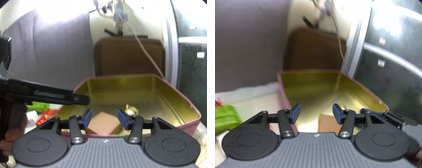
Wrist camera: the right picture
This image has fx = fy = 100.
what's the real distance the dark metal cabinet at (396,64) to the spot at (290,75)
Answer in millimeters. Format: JSON
Answer:
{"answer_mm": 508}
Would the spot at (345,68) be farther from the viewpoint than the dark metal cabinet at (396,64)? Format: JSON
Answer:
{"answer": true}
Check if the spot at (351,102) is closer to camera than the spot at (329,36). Format: JSON
Answer:
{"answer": true}
